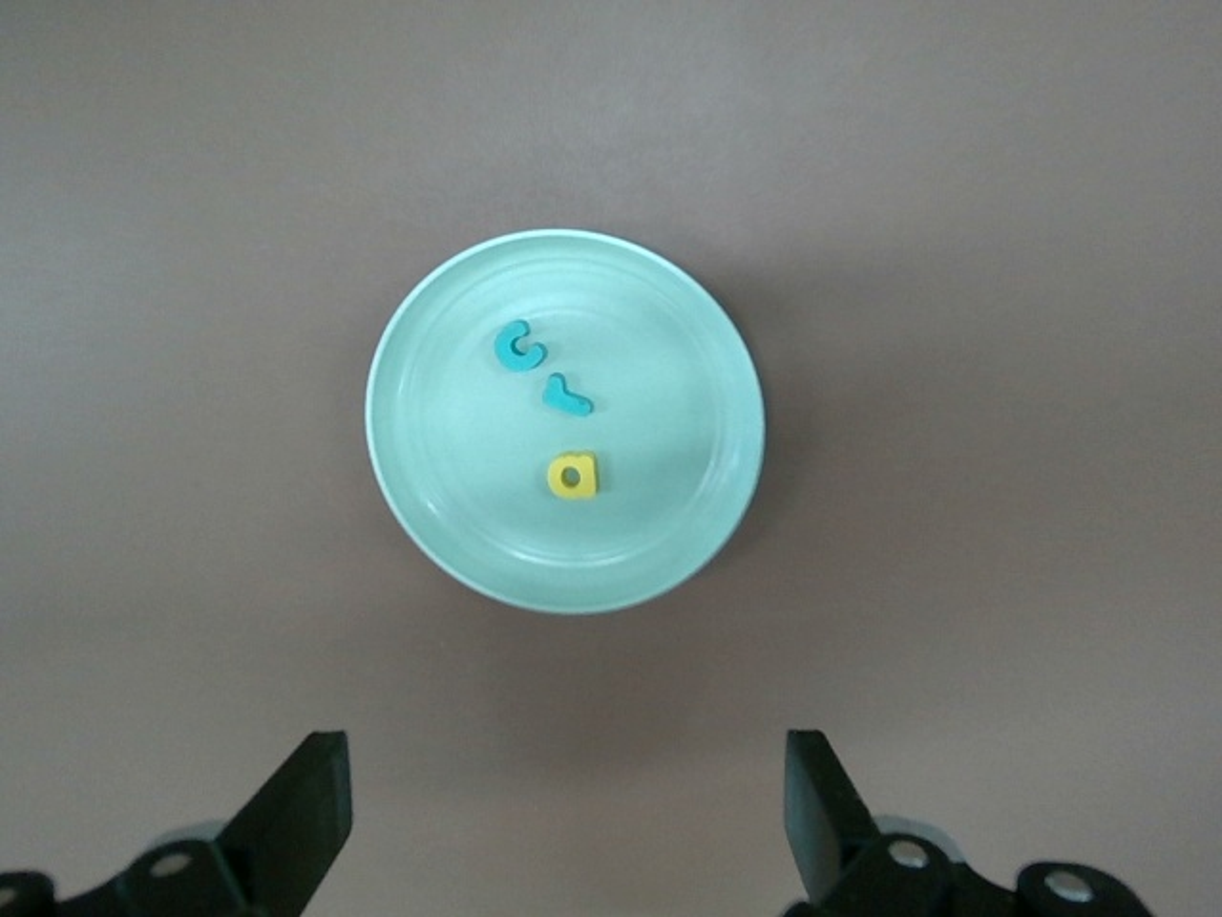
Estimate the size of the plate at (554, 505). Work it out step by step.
True size ≈ 19.3 cm
Edge pixels: (367, 421), (762, 421)
Size in pixels = 762 - 367 = 395 px
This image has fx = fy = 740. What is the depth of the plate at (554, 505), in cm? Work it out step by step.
Depth = focal length × true size / size in pixels = 740 × 19.3 / 395 = 36.2 cm
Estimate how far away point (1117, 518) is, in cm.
38.8
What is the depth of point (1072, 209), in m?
0.34
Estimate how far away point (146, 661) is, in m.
0.45
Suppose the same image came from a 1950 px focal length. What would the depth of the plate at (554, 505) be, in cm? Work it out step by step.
Depth = focal length × true size / size in pixels = 1950 × 19.3 / 395 = 95.3 cm
